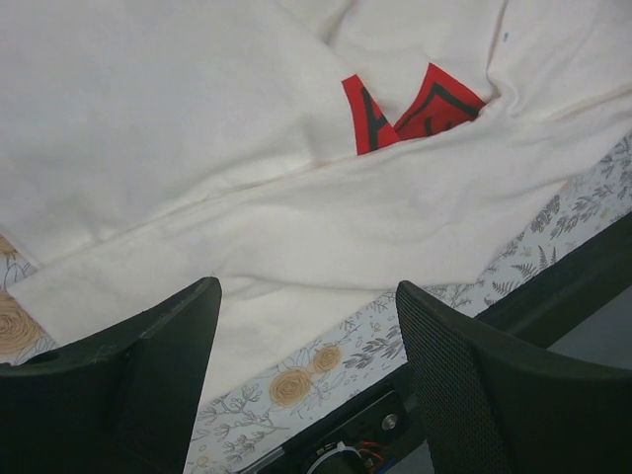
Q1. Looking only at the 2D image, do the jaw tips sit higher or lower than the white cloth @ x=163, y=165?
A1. lower

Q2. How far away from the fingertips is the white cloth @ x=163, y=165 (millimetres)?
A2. 151 millimetres

